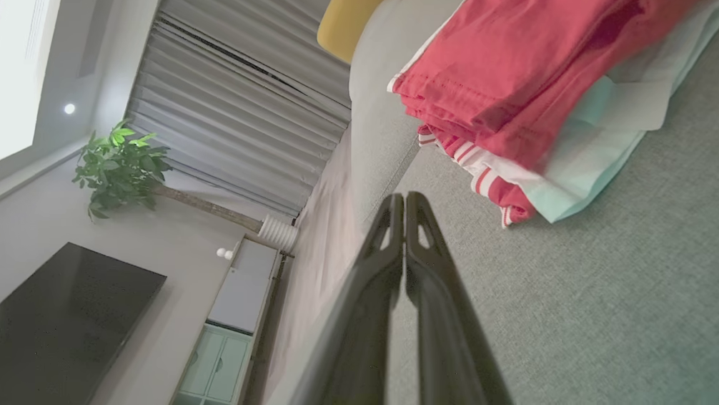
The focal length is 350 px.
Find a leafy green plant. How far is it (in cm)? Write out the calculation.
Pixel: (123, 164)
Edges: (113, 128), (127, 204)
Apparent size = √((127 - 113)² + (204 - 128)²) = 77 px
Physical size ≈ 65.8 cm
Depth = focal length · physical size / apparent size = 350 · 65.8 / 77 = 299.1 cm
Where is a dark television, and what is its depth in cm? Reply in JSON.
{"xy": [33, 357], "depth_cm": 177.6}
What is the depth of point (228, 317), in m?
2.324
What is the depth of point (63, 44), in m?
2.641
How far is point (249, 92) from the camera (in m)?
3.540
